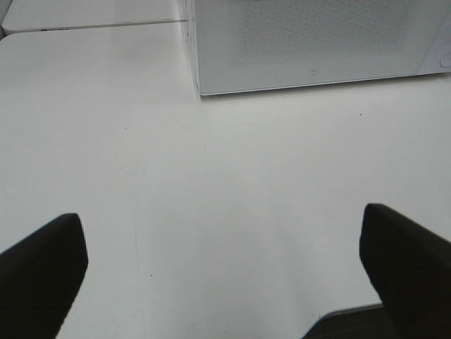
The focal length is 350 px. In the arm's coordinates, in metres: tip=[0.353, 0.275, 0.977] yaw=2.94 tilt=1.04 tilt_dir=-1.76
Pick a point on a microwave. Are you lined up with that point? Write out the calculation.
Microwave: pixel (310, 42)
Going straight down, the gripper lands: below the image
Error right in the image ≈ 0.120 m
Error up in the image ≈ 0.372 m
Image right, in the arm's axes = (cos(yaw), sin(yaw)) = (cos(2.94), sin(2.94)) = (-0.980, 0.200)
Image up, in the arm's axes = (-sin(yaw), cos(yaw)) = (-0.200, -0.980)
Move = error right × image right + error up × image up = 0.120 × (-0.980, 0.200) + 0.372 × (-0.200, -0.980) = (-0.192, -0.341) m
Goal = tip + move = (0.353, 0.275) + (-0.192, -0.341) = (0.161, -0.066) m
Distance to move = √((-0.192)² + (-0.341)²) = 0.391 m
Lined up (within 0.02 m)? 0.391 ≥ 0.02, so no
